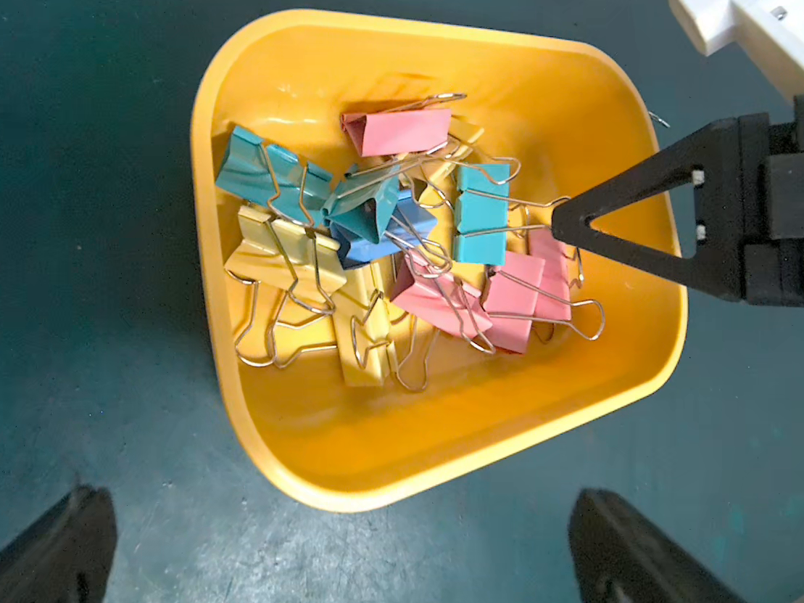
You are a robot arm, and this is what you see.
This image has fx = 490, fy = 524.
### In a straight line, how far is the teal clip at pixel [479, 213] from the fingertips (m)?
About 0.188 meters

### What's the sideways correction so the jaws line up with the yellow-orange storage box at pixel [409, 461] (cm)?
Right 2.4 centimeters

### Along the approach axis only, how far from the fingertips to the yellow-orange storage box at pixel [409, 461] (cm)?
About 6.4 centimeters

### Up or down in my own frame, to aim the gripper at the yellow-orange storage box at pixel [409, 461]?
Down

